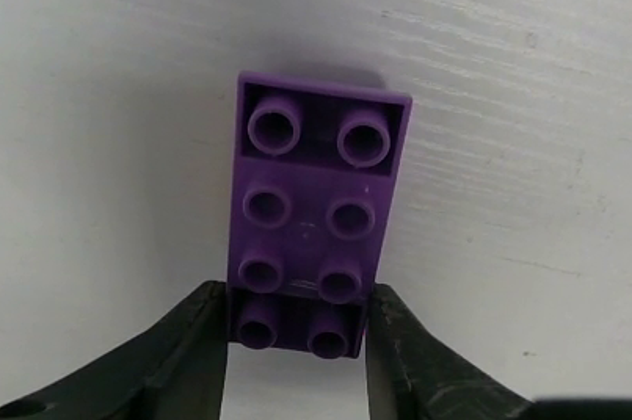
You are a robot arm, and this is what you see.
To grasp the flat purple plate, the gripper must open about 3.2 cm.
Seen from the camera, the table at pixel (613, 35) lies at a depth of 12.2 cm.
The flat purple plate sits 12.2 cm from the camera.
